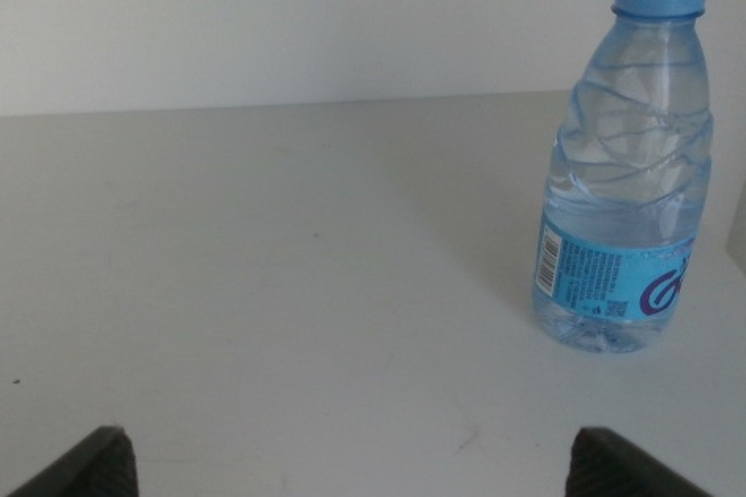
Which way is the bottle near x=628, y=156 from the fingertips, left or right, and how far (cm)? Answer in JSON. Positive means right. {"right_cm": 11.6}
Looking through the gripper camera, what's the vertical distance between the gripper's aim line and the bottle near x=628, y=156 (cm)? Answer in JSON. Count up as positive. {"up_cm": 2.0}
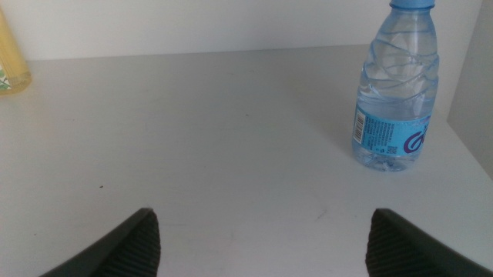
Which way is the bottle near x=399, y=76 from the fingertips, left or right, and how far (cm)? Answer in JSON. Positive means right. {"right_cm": 11.6}
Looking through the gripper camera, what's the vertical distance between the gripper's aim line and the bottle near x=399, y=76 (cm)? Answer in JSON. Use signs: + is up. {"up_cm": 1.9}
